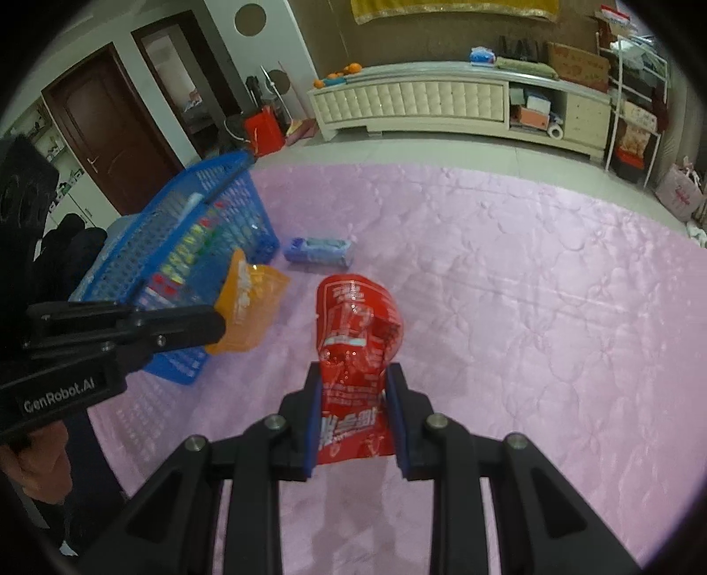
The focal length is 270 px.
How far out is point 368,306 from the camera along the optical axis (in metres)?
0.107

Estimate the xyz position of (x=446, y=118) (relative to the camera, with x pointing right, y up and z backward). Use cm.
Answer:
(44.8, 89.4, -105.0)

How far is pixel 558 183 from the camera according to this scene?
31.13 inches

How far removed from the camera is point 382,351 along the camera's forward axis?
0.105 meters

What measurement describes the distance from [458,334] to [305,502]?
0.559 feet

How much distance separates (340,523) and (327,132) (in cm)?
171.4

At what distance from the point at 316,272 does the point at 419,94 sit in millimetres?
1259

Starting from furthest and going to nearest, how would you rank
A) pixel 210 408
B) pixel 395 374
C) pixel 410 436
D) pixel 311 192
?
pixel 311 192 → pixel 210 408 → pixel 395 374 → pixel 410 436

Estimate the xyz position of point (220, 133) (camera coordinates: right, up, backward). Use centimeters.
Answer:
(-89.3, 111.2, -138.5)

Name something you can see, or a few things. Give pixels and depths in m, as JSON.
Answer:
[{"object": "glossy red snack packet", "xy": [356, 336], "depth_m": 0.101}]

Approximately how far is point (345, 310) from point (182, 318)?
0.073 meters

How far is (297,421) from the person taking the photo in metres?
0.074

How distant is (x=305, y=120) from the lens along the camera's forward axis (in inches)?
63.23

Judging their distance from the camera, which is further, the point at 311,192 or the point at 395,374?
the point at 311,192

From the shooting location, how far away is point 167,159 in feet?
6.317

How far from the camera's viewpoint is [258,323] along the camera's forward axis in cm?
14.2

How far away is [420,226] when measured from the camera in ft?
0.887
